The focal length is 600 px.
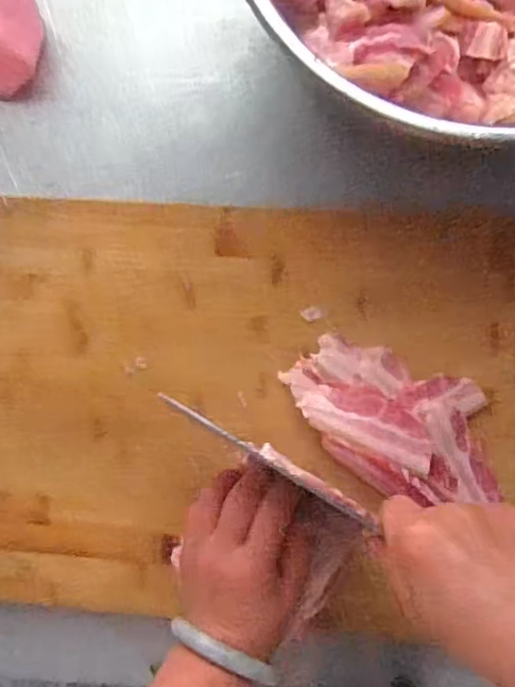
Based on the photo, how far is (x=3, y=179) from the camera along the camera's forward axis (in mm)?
490

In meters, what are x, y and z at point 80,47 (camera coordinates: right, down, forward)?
(-0.145, -0.240, 0.490)

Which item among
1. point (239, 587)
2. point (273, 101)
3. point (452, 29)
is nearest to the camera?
point (239, 587)

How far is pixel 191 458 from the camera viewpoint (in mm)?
449

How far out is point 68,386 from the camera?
1.492ft

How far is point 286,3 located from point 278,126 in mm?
86

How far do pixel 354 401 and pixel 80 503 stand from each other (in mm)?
221

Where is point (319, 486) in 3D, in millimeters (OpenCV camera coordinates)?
(34, 80, 338)

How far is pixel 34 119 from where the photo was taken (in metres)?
0.495

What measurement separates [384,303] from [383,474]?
0.413 feet

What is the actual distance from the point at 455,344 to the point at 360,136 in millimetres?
168

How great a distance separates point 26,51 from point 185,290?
0.749 feet

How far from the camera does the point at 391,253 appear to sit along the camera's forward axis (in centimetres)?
45.5

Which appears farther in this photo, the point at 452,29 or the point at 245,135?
the point at 245,135

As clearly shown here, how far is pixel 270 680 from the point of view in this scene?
37.3 centimetres

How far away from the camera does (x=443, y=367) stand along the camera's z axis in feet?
1.462

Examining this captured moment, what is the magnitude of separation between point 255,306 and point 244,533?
0.167m

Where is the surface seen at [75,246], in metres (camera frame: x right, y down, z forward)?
(-0.139, -0.074, 0.458)

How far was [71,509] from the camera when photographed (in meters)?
0.455

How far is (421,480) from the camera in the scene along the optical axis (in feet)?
1.342

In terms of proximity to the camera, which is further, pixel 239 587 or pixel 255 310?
pixel 255 310

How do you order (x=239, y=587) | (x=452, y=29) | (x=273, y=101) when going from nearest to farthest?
(x=239, y=587) < (x=452, y=29) < (x=273, y=101)

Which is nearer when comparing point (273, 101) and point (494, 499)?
point (494, 499)
